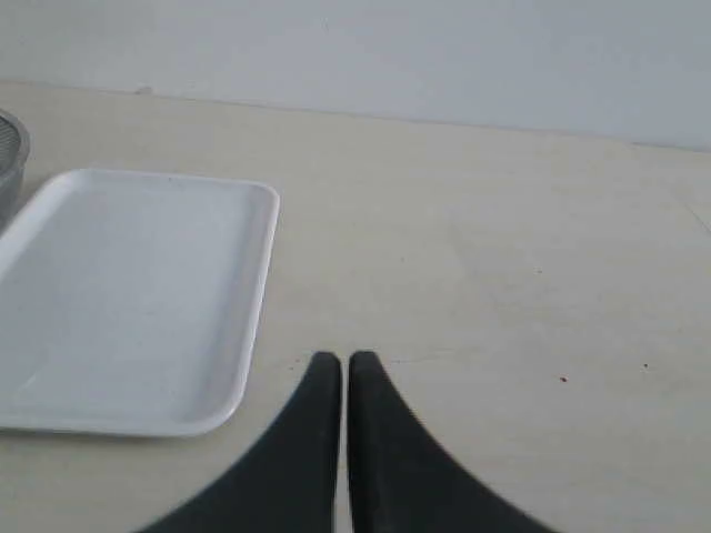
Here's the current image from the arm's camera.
The point at (344, 143) is at a depth of 24.0 inches.
Seen from the camera, the point at (438, 403) lies at a depth of 13.0 inches.
The z-distance from the camera to the point at (243, 48) is 24.7 inches.
From where the picture was taken, the point at (159, 170) is about 20.5 inches away.
In the real scene, the point at (433, 474) and the point at (243, 48) are separated by 24.6 inches, point to point.
